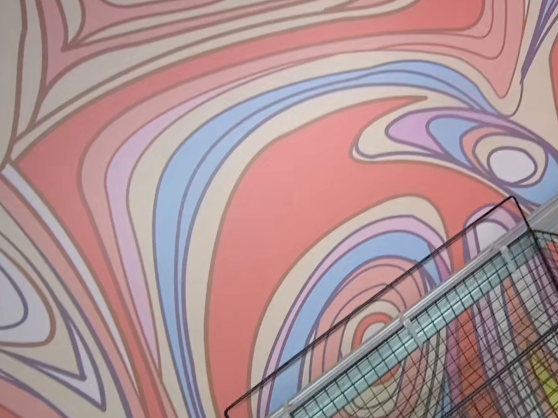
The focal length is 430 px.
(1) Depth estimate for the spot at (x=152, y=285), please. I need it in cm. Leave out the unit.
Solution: 48.0
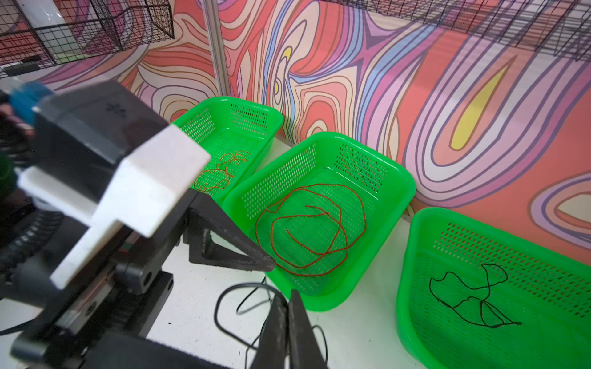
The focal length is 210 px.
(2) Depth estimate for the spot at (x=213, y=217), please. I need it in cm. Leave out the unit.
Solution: 16.2
